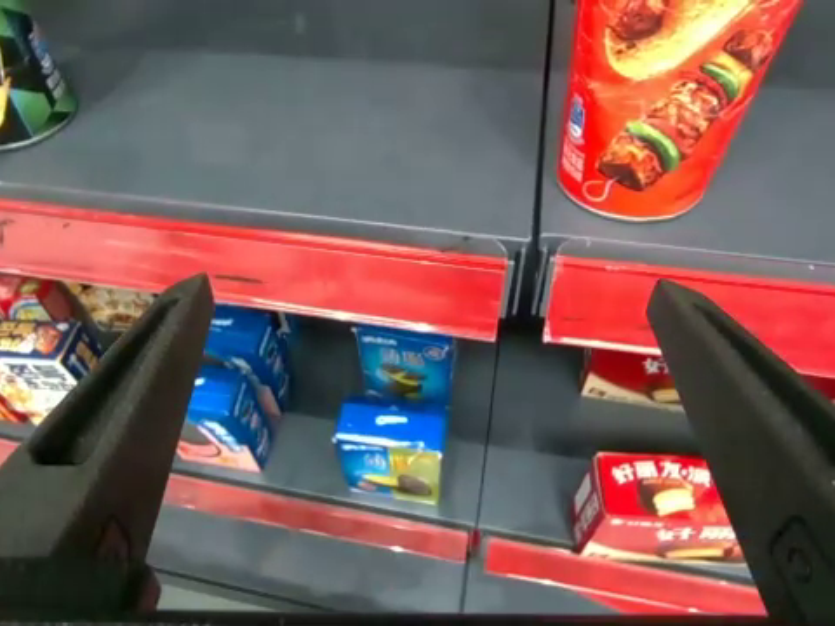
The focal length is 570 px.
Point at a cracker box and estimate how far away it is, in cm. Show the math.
Pixel: (390, 435)
Edge pixels: (335, 444), (442, 455)
Apparent span = √((442 - 335)² + (455 - 444)²) = 108 px
Physical span ≈ 9.4 cm
Depth = focal length × physical span / apparent span = 570 × 9.4 / 108 = 49.6 cm
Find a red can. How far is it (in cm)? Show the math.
Pixel: (672, 54)
Edge pixels: (567, 93), (741, 113)
Apparent span = √((741 - 567)² + (113 - 93)²) = 175 px
Physical span ≈ 6.3 cm
Depth = focal length × physical span / apparent span = 570 × 6.3 / 175 = 20.5 cm
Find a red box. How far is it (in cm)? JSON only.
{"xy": [649, 512], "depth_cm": 44.1}
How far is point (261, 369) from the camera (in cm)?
54.8
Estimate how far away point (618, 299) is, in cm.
24.4
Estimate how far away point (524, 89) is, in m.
0.313
